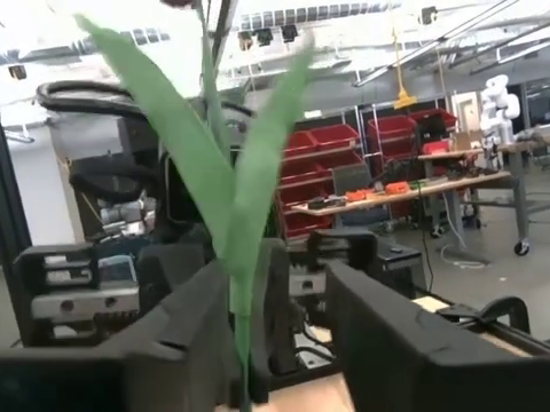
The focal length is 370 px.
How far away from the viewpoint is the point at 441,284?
3015 millimetres

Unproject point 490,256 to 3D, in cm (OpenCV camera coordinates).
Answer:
(189.0, 45.0, 342.6)

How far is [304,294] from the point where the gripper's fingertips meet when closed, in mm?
106

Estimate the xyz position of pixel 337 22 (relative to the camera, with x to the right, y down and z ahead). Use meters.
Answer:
(0.750, -2.255, 4.610)

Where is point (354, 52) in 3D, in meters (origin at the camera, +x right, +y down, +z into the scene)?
(0.983, -1.936, 4.746)

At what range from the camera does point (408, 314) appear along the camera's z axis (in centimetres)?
7.4

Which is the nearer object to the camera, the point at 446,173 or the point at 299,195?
the point at 446,173

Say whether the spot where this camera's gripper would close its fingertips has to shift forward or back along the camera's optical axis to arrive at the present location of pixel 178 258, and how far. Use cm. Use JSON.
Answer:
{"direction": "forward", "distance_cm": 6.1}

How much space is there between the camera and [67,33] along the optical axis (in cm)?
378.8

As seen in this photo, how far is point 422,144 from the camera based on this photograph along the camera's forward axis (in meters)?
4.456

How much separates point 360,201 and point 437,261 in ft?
3.468

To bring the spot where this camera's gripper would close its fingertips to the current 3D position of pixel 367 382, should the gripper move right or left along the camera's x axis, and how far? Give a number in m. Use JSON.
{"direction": "right", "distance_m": 0.019}

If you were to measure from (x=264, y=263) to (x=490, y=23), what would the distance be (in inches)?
232.89

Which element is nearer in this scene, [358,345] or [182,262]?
[358,345]

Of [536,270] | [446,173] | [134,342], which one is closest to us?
[134,342]

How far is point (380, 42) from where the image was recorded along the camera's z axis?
4787 mm

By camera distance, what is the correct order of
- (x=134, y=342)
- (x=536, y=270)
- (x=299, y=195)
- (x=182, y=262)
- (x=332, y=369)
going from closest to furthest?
1. (x=134, y=342)
2. (x=182, y=262)
3. (x=332, y=369)
4. (x=536, y=270)
5. (x=299, y=195)

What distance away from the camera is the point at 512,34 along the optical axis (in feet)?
16.351

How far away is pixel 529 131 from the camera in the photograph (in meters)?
3.405

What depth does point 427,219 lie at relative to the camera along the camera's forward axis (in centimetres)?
447.3

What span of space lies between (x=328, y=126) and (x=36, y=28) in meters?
3.404

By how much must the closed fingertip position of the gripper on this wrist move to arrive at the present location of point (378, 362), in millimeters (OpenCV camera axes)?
(20, 12, -35)

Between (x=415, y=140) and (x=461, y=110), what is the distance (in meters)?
0.918

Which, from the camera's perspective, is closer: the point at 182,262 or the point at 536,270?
the point at 182,262

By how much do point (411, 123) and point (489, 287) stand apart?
250.4 centimetres

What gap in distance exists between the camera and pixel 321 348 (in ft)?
2.140

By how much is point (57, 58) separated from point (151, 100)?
192.52 inches
